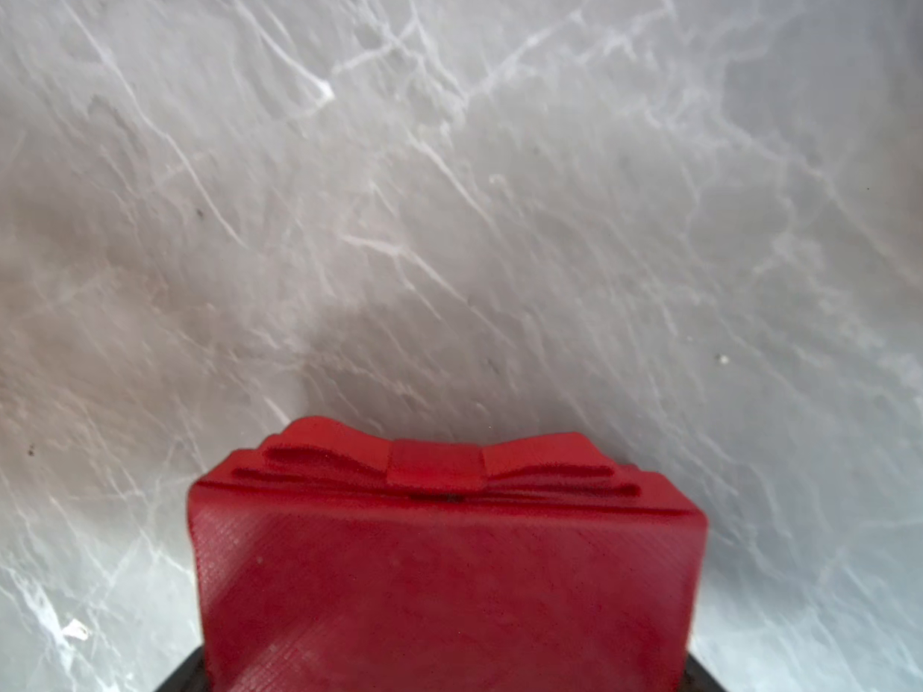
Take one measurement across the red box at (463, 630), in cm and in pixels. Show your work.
True span: about 7.7 cm
Opposite edges: (204, 630), (689, 630)
Span in pixels = 689 - 204 = 485 px
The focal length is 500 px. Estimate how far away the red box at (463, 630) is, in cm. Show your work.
Depth = focal length * true span / span in pixels = 500 * 7.7 / 485 = 7.9 cm
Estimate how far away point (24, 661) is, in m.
0.15
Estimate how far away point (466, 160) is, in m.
0.11
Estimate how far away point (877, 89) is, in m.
0.09
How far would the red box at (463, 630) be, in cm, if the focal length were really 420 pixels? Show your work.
Depth = focal length * true span / span in pixels = 420 * 7.7 / 485 = 6.7 cm
